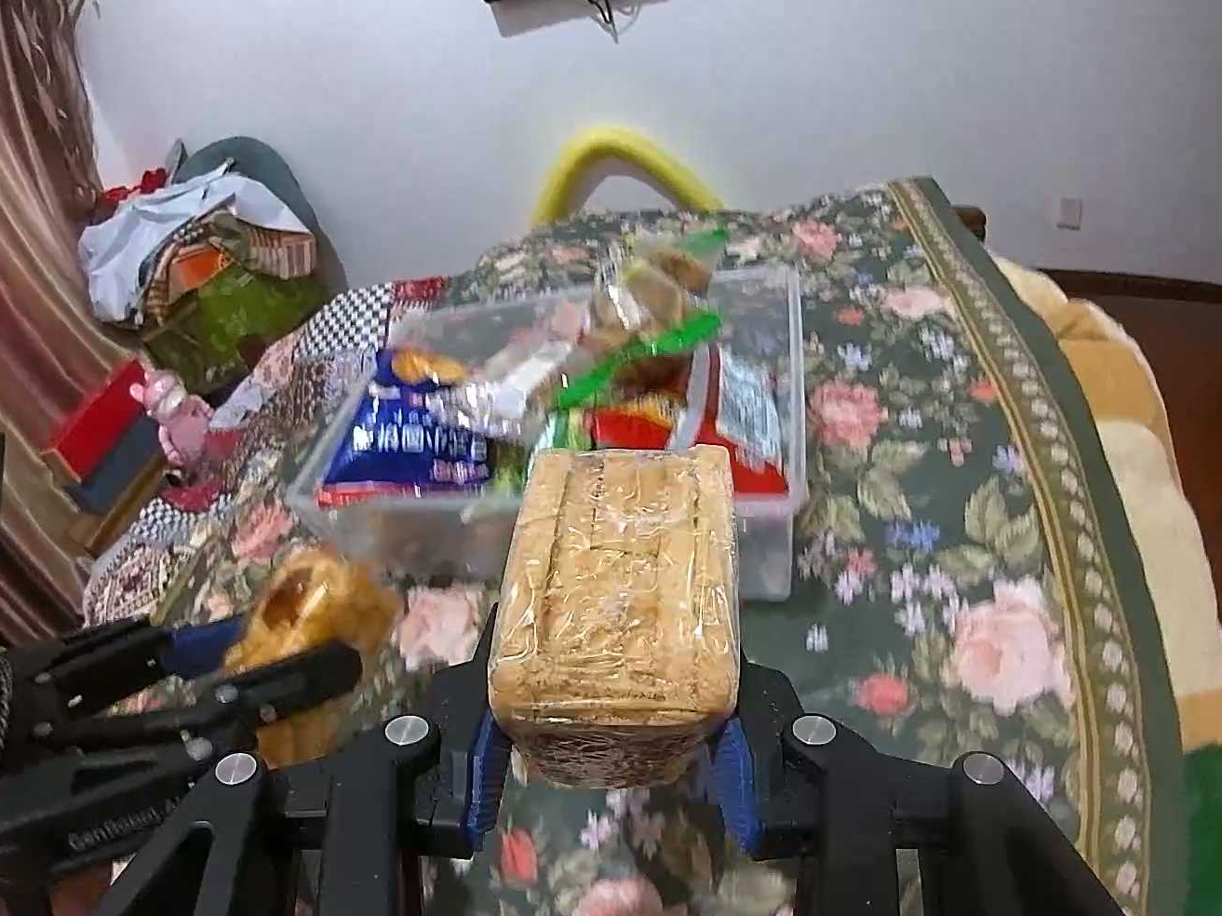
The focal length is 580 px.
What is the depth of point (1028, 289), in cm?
33.2
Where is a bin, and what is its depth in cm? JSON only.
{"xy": [397, 528], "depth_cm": 26.6}
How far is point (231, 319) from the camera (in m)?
1.281
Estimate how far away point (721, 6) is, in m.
0.939
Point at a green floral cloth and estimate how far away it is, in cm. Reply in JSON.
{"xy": [946, 518], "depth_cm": 22.9}
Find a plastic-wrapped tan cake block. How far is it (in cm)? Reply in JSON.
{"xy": [621, 584], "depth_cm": 9.3}
